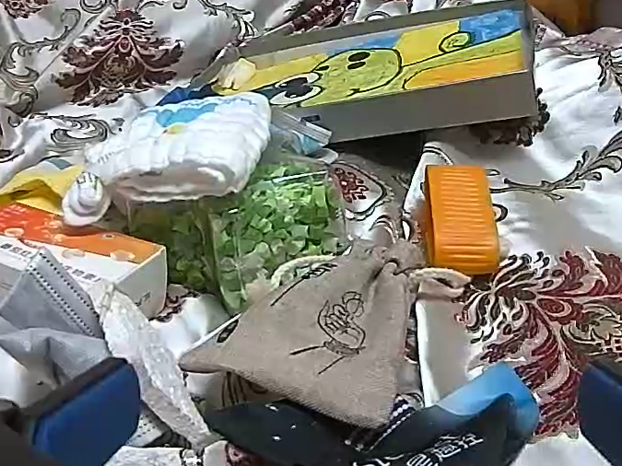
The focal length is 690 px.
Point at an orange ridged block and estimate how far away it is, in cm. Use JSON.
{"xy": [458, 220], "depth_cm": 41.6}
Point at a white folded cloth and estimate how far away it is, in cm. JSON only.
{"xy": [186, 142], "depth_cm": 39.0}
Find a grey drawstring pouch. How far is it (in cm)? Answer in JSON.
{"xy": [324, 335], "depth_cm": 31.4}
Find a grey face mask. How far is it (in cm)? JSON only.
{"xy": [48, 317], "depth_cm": 26.4}
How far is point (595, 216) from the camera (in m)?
0.452
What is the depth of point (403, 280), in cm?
36.5
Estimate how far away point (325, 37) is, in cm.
76.7
